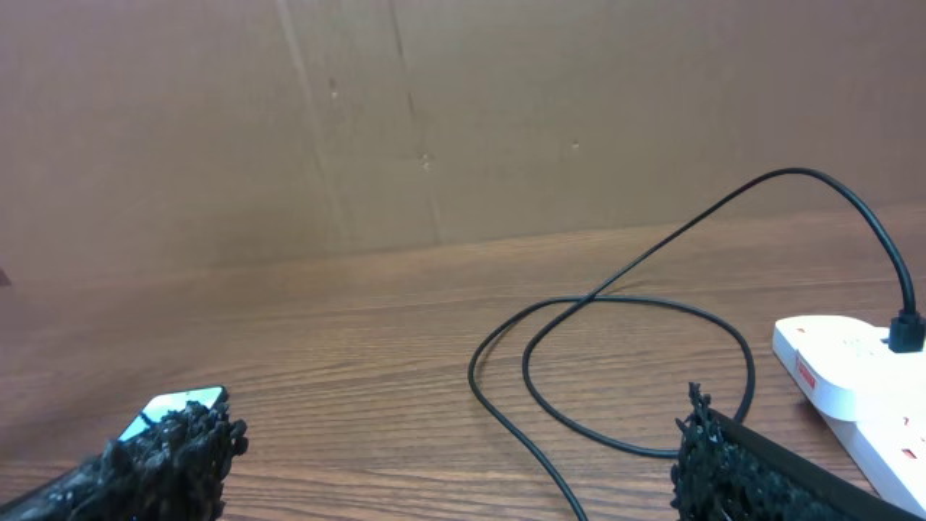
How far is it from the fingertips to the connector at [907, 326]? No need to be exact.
About 29 cm.
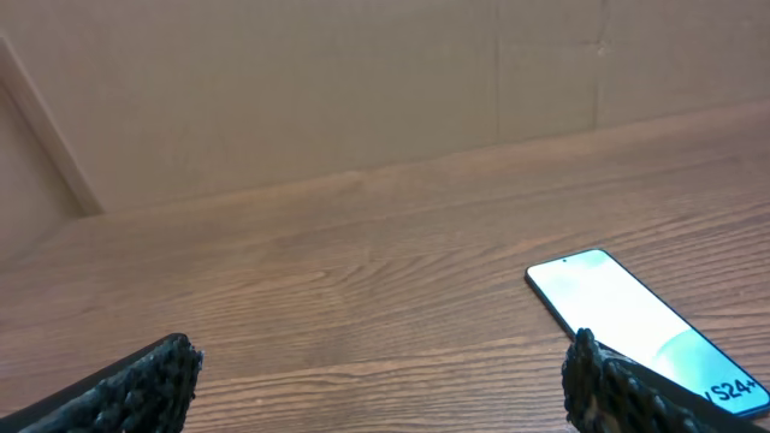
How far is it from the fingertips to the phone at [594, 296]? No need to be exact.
About 26 cm.
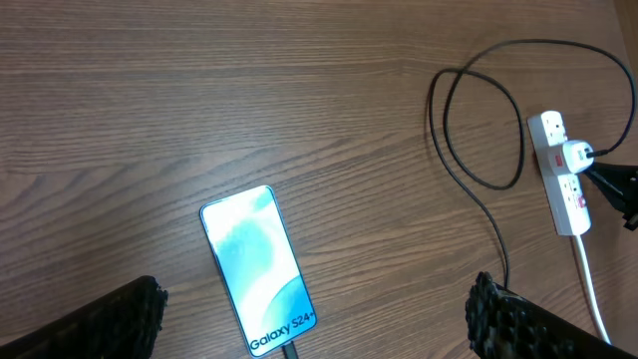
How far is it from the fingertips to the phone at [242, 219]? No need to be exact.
About 24 cm.
